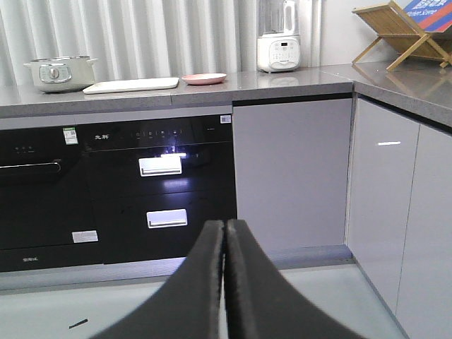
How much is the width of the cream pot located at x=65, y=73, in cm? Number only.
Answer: 13.2
